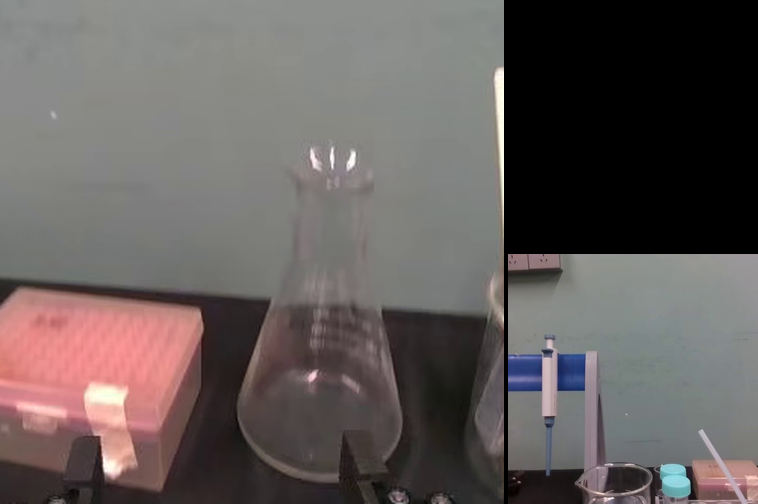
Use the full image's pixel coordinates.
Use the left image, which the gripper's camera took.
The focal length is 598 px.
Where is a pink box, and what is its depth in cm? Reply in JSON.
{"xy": [76, 374], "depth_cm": 29.0}
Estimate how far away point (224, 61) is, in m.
0.618
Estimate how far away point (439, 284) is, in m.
0.682
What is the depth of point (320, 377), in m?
0.276
